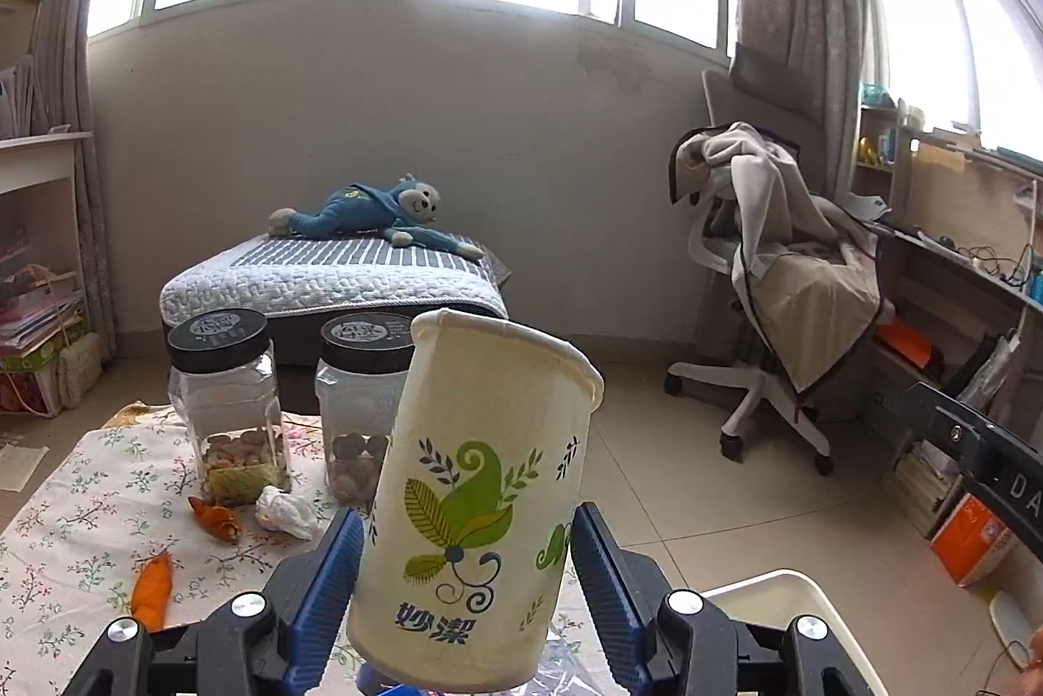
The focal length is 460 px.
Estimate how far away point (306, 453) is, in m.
0.468
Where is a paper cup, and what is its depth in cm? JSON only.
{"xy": [453, 603], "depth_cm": 8.7}
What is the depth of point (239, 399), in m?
0.340
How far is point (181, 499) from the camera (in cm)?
37.8
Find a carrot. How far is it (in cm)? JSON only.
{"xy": [151, 593], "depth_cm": 26.5}
